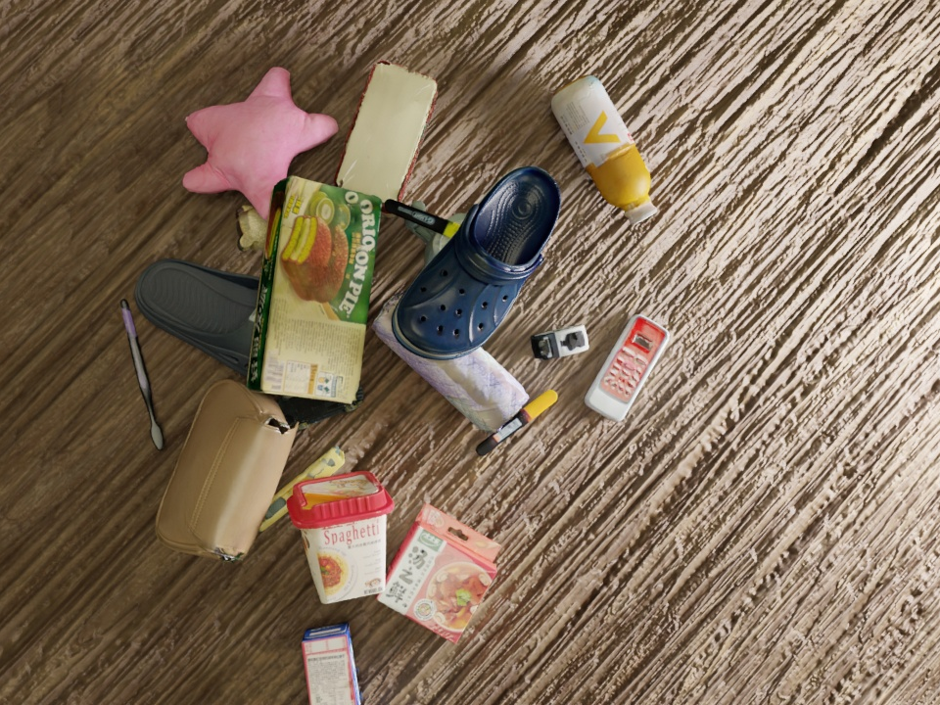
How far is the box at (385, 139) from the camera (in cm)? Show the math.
Endpoints: (408, 70), (366, 194)
Actual span: about 15.8 cm
Span in pixels = sqrt((408 - 366)^2 + (194 - 70)^2) = 131 px
Focal length: about 900 px
Depth = focal length * actual span / span in pixels = 900 * 15.8 / 131 = 108.5 cm
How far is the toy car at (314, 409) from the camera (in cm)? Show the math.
Endpoints: (278, 405), (364, 395)
Actual span: about 10.5 cm
Span in pixels = sqrt((364 - 278)^2 + (405 - 395)^2) = 87 px
Depth = focal length * actual span / span in pixels = 900 * 10.5 / 87 = 108.6 cm
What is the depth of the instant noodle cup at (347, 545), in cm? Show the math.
Endpoints: (340, 474), (340, 602)
Actual span: about 14.9 cm
Span in pixels = 602 - 474 = 128 px
Depth = focal length * actual span / span in pixels = 900 * 14.9 / 128 = 104.8 cm
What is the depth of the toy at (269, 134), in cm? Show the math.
Endpoints: (287, 70), (188, 191)
Actual span: about 18.7 cm
Span in pixels = sqrt((287 - 188)^2 + (191 - 70)^2) = 156 px
Depth = focal length * actual span / span in pixels = 900 * 18.7 / 156 = 107.9 cm
